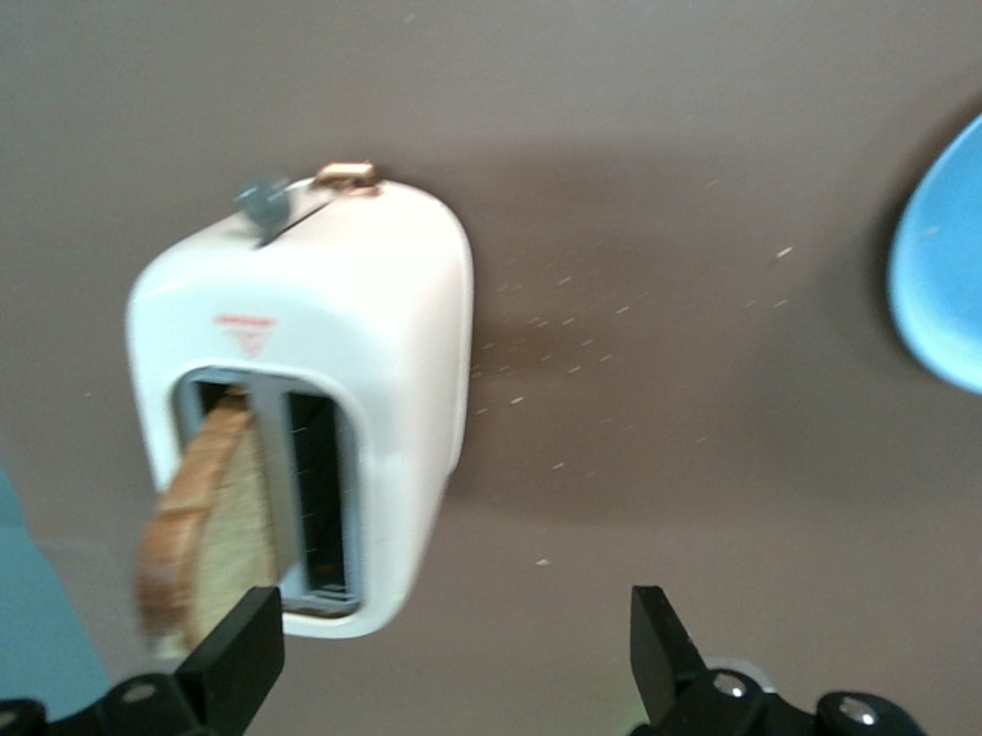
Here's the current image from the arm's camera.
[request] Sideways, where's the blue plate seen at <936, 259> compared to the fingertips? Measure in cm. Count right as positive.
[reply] 27.1
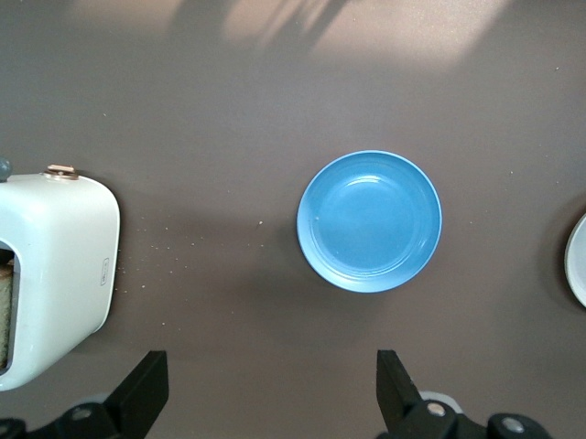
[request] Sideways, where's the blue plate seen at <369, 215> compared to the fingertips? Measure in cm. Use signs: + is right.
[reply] 11.3
